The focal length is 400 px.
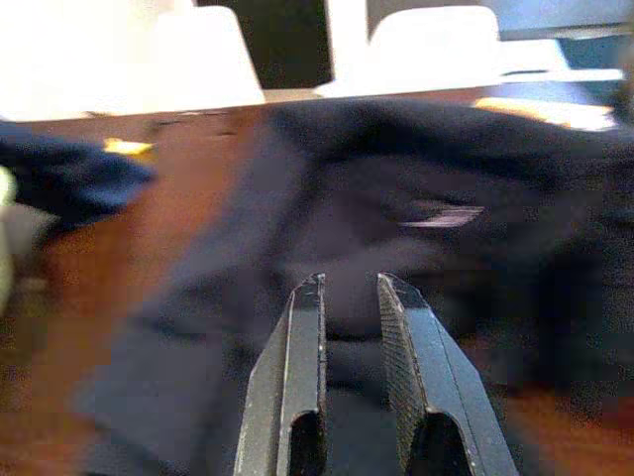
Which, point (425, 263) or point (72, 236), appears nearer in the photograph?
point (425, 263)

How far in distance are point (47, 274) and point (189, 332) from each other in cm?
21.9

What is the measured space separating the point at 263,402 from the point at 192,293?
6.56 inches

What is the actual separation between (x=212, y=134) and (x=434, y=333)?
546 mm

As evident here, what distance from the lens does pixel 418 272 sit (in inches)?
8.51

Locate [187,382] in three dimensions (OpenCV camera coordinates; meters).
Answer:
(-0.064, 0.074, 0.202)

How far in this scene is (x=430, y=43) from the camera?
903mm

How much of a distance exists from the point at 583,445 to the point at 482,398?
0.163m

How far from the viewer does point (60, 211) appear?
41.7 centimetres

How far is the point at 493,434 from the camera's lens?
63mm

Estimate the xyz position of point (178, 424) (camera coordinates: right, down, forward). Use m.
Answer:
(-0.064, 0.088, 0.188)

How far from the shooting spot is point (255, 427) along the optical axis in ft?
0.212

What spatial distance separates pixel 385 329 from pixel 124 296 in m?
0.277

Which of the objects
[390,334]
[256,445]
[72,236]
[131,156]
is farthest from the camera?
[131,156]

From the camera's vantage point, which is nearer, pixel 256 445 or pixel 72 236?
pixel 256 445

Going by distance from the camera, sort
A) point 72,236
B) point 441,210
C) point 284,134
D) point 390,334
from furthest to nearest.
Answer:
point 72,236
point 284,134
point 441,210
point 390,334

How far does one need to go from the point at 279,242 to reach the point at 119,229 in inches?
9.33

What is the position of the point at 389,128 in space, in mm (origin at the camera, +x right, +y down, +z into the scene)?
(37, -52, 200)

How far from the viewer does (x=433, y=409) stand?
6.6cm

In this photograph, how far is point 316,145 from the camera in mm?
243

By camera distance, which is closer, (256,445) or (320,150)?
(256,445)

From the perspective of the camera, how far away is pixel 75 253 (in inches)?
14.76

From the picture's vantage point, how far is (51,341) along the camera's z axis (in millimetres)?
287
